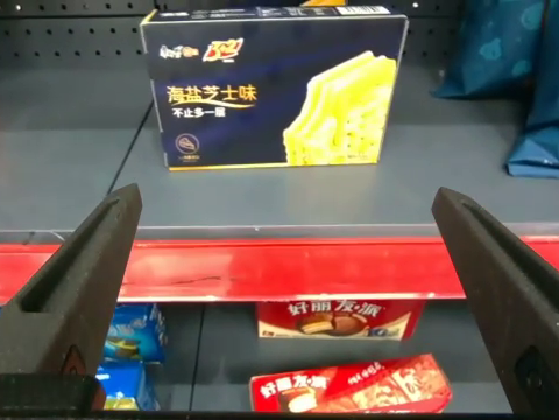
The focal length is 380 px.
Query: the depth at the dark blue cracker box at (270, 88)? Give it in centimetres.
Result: Depth: 29.0 centimetres.
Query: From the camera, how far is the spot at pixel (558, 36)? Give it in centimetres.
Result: Around 30.8 centimetres.
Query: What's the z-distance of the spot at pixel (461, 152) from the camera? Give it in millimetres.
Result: Depth: 339 millimetres.
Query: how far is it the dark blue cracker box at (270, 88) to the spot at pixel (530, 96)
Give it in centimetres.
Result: 29.5 centimetres or so.
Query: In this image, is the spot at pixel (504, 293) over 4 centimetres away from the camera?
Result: Yes
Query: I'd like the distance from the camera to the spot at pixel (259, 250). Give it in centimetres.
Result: Somewhere near 26.0 centimetres.
